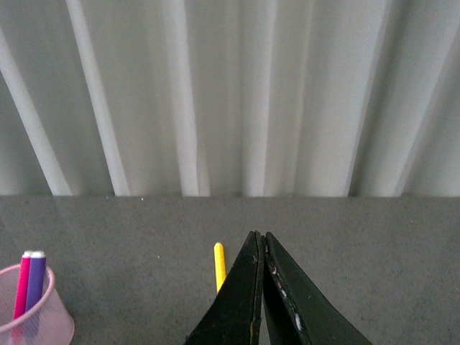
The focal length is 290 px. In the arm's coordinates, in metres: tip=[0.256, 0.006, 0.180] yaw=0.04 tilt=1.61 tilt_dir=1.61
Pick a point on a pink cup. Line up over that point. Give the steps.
Pink cup: at (39, 327)
Going straight down, the gripper lands: below the image
Offset right in the image ~ -0.223 m
Offset up in the image ~ 0.118 m
Image right, in the arm's axes = (cos(yaw), sin(yaw)) = (cos(0.04), sin(0.04)) = (0.999, 0.040)
Image up, in the arm's axes = (-sin(yaw), cos(yaw)) = (-0.040, 0.999)
Move = offset right * image right + offset up * image up = -0.223 * (0.999, 0.040) + 0.118 * (-0.040, 0.999) = (-0.227, 0.109) m
Target = tip + move = (0.256, 0.006) + (-0.227, 0.109) = (0.029, 0.115) m
Length of the move = sqrt((-0.227)**2 + 0.109**2) = 0.252 m
Lined up to begin with (within 0.02 m)? 0.252 >= 0.02, so no
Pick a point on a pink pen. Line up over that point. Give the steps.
Pink pen: at (22, 284)
Going straight down, the gripper lands: below the image
Offset right in the image ~ -0.247 m
Offset up in the image ~ 0.146 m
Image right, in the arm's axes = (cos(yaw), sin(yaw)) = (cos(0.04), sin(0.04)) = (0.999, 0.040)
Image up, in the arm's axes = (-sin(yaw), cos(yaw)) = (-0.040, 0.999)
Move = offset right * image right + offset up * image up = -0.247 * (0.999, 0.040) + 0.146 * (-0.040, 0.999) = (-0.253, 0.136) m
Target = tip + move = (0.256, 0.006) + (-0.253, 0.136) = (0.003, 0.142) m
Length of the move = sqrt((-0.253)**2 + 0.136**2) = 0.287 m
Lined up to begin with (within 0.02 m)? 0.287 >= 0.02, so no
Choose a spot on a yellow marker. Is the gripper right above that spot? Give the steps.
Yellow marker: at (220, 264)
Going straight down, the gripper lands: below the image
Offset right in the image ~ -0.032 m
Offset up in the image ~ 0.251 m
Image right, in the arm's axes = (cos(yaw), sin(yaw)) = (cos(0.04), sin(0.04)) = (0.999, 0.040)
Image up, in the arm's axes = (-sin(yaw), cos(yaw)) = (-0.040, 0.999)
Move = offset right * image right + offset up * image up = -0.032 * (0.999, 0.040) + 0.251 * (-0.040, 0.999) = (-0.042, 0.249) m
Target = tip + move = (0.256, 0.006) + (-0.042, 0.249) = (0.214, 0.255) m
Length of the move = sqrt((-0.042)**2 + 0.249**2) = 0.253 m
Lined up (within 0.02 m)? 0.253 >= 0.02, so no
